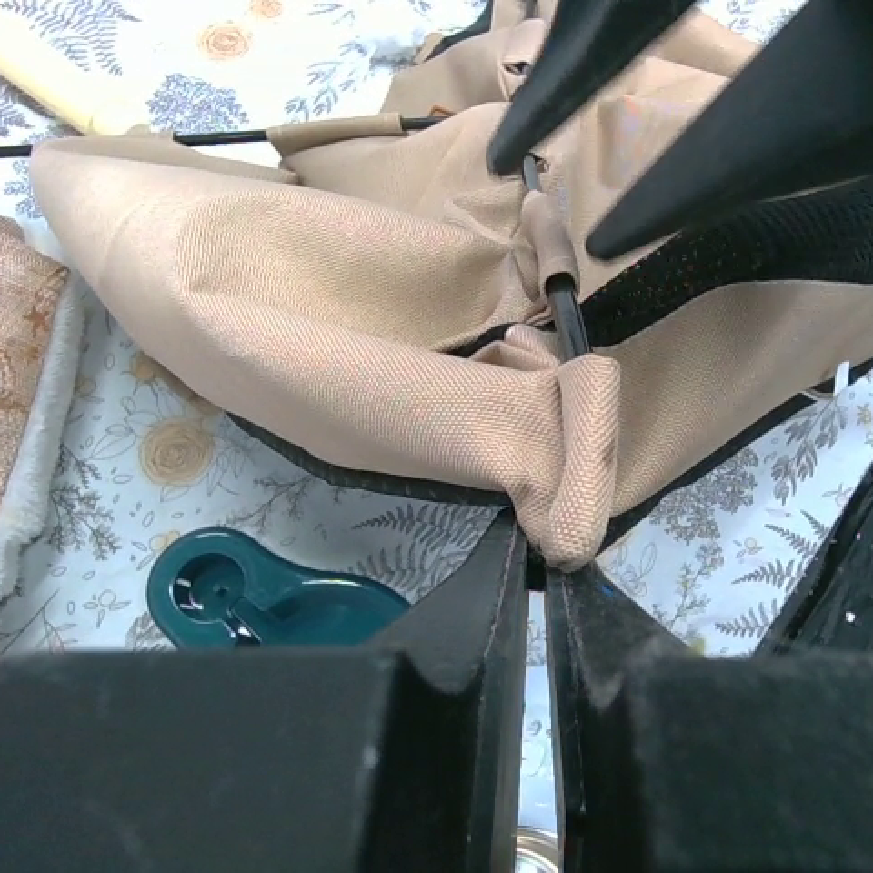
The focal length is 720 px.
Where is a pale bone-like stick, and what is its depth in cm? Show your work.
Pixel: (88, 100)
Opposite edges: (36, 99), (64, 57)
Apparent size = √((64 - 36)² + (99 - 57)²) = 50 px
Real size ≈ 3.1 cm
Depth = focal length × real size / apparent size = 720 × 3.1 / 50 = 44.6 cm
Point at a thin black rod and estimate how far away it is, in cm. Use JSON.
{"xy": [233, 137], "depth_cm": 44.2}
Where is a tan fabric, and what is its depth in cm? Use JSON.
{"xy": [306, 290], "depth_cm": 18.6}
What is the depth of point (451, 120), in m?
0.346
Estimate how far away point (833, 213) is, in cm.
17.6
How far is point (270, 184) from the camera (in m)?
0.198
